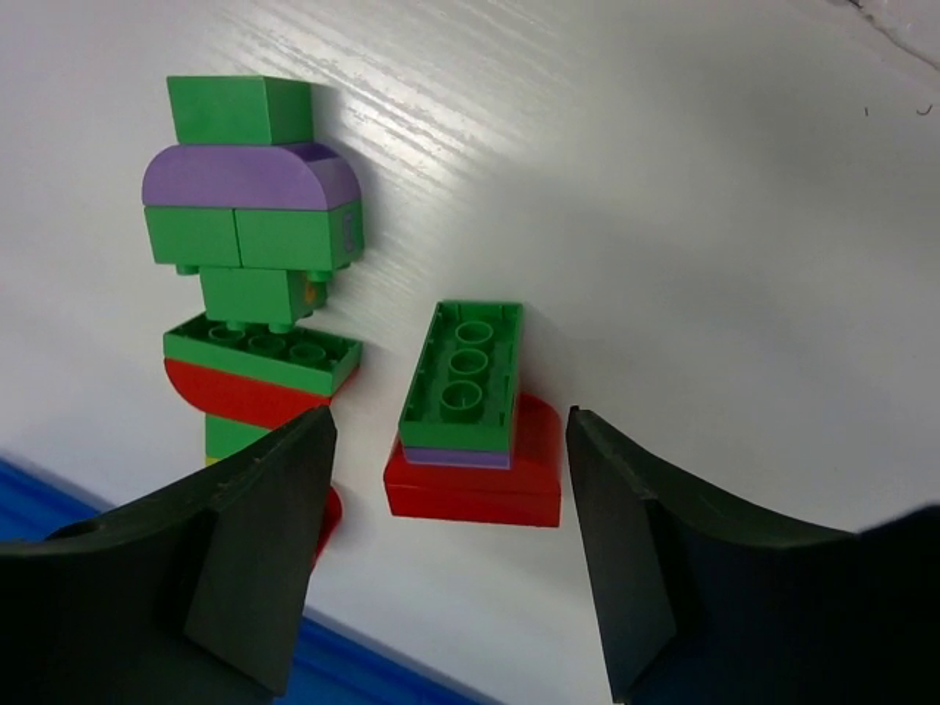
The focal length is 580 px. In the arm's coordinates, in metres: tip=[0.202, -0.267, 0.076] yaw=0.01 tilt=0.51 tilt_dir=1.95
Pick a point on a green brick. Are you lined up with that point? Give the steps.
Green brick: pixel (464, 385)
Where the gripper would land: (476, 367)
Error right in the image: about -0.003 m
Error up in the image: about -0.003 m
Image right, in the arm's axes = (cos(yaw), sin(yaw)) = (cos(0.01), sin(0.01)) = (1.000, 0.010)
Image up, in the arm's axes = (-sin(yaw), cos(yaw)) = (-0.010, 1.000)
Move = error right * image right + error up * image up = -0.003 * (1.000, 0.010) + (-0.003) * (-0.010, 1.000) = (-0.003, -0.003) m
Target = tip + move = (0.202, -0.267) + (-0.003, -0.003) = (0.199, -0.270) m
Distance to move = sqrt((-0.003)^2 + (-0.003)^2) = 0.004 m
Lined up (within 0.02 m)? 0.004 < 0.02, so yes
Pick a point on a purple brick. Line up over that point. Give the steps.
Purple brick: pixel (288, 176)
Where the gripper would land: (476, 367)
Error right in the image: about -0.059 m
Error up in the image: about 0.058 m
Image right, in the arm's axes = (cos(yaw), sin(yaw)) = (cos(0.01), sin(0.01)) = (1.000, 0.010)
Image up, in the arm's axes = (-sin(yaw), cos(yaw)) = (-0.010, 1.000)
Move = error right * image right + error up * image up = -0.059 * (1.000, 0.010) + 0.058 * (-0.010, 1.000) = (-0.060, 0.057) m
Target = tip + move = (0.202, -0.267) + (-0.060, 0.057) = (0.142, -0.210) m
Distance to move = sqrt((-0.060)^2 + 0.057^2) = 0.083 m
Lined up before moving (within 0.02 m)? 0.083 >= 0.02, so no
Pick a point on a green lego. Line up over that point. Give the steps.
Green lego: pixel (309, 360)
Where the gripper would land: (476, 367)
Error right in the image: about -0.064 m
Error up in the image: about -0.007 m
Image right, in the arm's axes = (cos(yaw), sin(yaw)) = (cos(0.01), sin(0.01)) = (1.000, 0.010)
Image up, in the arm's axes = (-sin(yaw), cos(yaw)) = (-0.010, 1.000)
Move = error right * image right + error up * image up = -0.064 * (1.000, 0.010) + (-0.007) * (-0.010, 1.000) = (-0.064, -0.008) m
Target = tip + move = (0.202, -0.267) + (-0.064, -0.008) = (0.138, -0.275) m
Distance to move = sqrt((-0.064)^2 + (-0.008)^2) = 0.064 m
Lined up before moving (within 0.02 m)? 0.064 >= 0.02, so no
